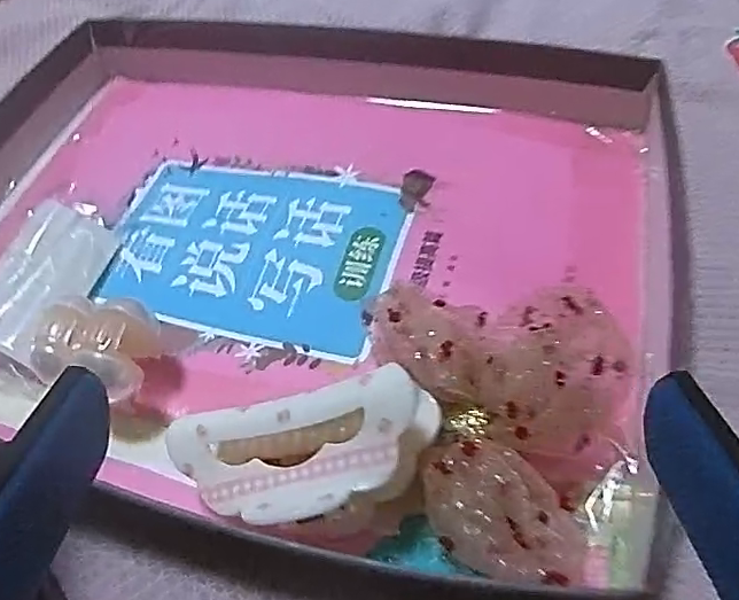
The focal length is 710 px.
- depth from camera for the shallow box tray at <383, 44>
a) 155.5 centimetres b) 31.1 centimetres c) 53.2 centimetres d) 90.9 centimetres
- b
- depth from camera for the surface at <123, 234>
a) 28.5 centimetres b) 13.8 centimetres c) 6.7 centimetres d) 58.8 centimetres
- a
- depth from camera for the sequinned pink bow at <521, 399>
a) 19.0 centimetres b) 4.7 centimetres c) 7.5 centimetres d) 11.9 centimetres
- a
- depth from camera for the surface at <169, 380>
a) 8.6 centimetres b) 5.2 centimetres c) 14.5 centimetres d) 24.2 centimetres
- d
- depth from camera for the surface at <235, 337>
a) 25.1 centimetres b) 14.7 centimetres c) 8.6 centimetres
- a
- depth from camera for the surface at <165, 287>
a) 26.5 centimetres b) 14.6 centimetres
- a
